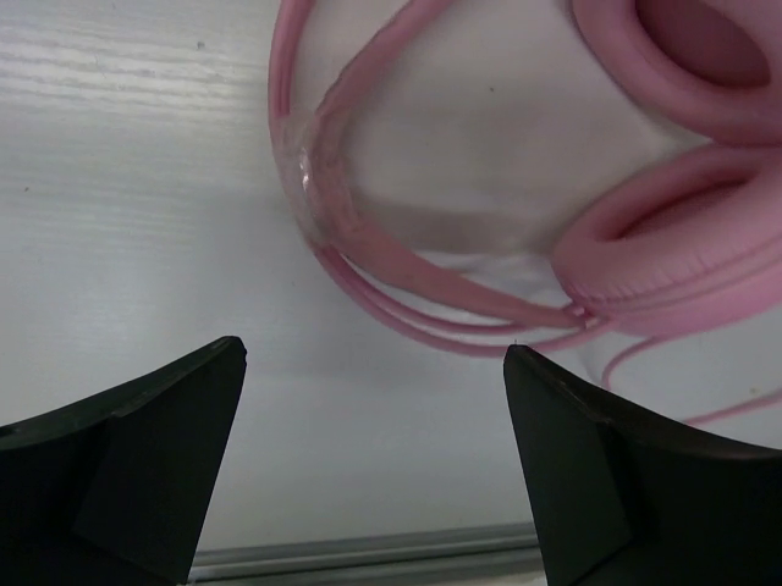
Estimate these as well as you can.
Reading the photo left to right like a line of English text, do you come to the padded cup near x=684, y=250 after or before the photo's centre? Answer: After.
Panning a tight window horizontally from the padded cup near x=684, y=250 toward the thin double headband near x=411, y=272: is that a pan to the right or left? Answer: Left.
